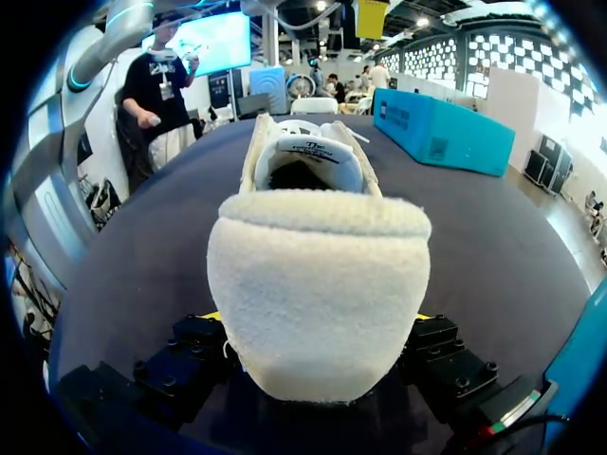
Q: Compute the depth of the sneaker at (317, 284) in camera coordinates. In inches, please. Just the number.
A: 2.0
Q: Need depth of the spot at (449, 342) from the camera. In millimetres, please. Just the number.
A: 60
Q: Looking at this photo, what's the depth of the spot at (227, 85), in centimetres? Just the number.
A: 326.7
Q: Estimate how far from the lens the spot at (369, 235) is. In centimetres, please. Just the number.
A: 5.2
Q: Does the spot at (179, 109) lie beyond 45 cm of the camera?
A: yes
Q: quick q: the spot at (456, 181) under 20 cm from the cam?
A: no
